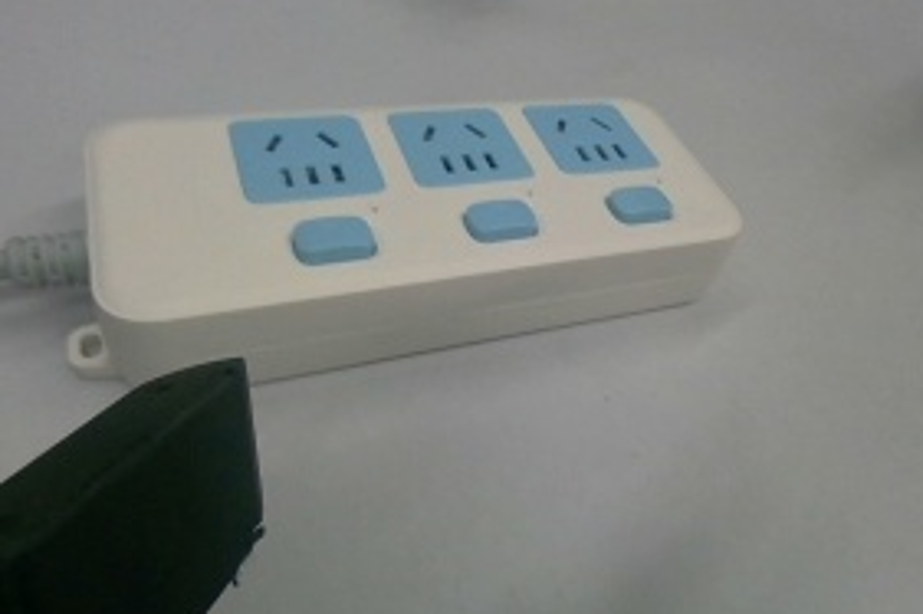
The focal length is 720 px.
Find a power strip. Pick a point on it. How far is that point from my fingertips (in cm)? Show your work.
Where the fingertips would meet: at (599, 382), depth ≈ 11.4 cm
Power strip: at (346, 238), depth ≈ 16.5 cm
Ahead = object depth - fingertip depth = 16.5 - 11.4 = 5.1 cm
Right of the fingertips ≈ -5.4 cm
Down from the fingertips ≈ -3.0 cm
Distance = √(ahead² + right² + down²) = √(5.1² + (-5.4)² + (-3.0)²) = 8.0 cm
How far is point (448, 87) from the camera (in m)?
0.274
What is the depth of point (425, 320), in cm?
17.5
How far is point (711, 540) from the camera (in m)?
0.169
